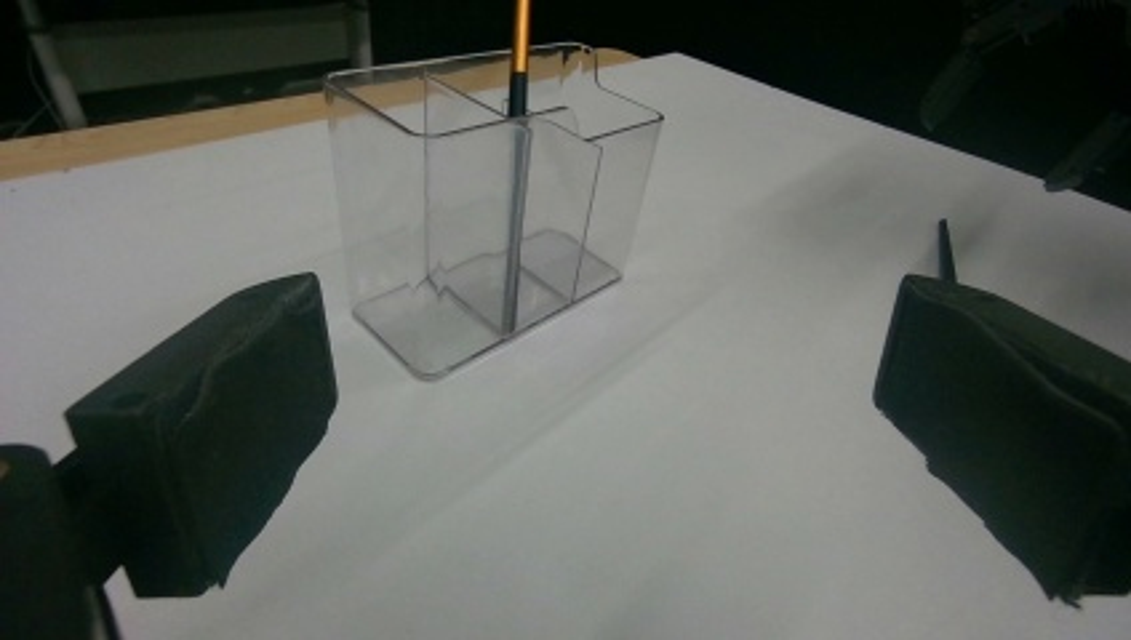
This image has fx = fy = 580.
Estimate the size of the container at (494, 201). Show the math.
Real size ≈ 14.0 cm
Edge pixels: (342, 241), (659, 130)
Size in the image = √((659 - 342)² + (241 - 130)²) = 336 px
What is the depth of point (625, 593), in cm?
17.4
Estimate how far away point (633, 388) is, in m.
0.243
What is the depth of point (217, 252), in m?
0.278
